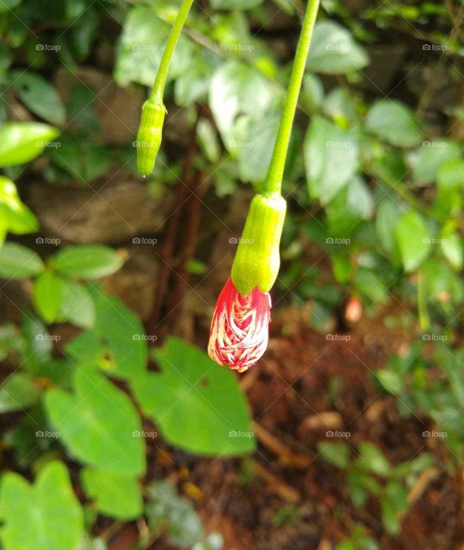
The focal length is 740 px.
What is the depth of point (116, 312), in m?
0.595
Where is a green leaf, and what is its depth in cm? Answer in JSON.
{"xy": [196, 402], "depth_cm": 61.1}
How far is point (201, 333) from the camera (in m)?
0.753
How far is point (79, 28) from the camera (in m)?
0.456
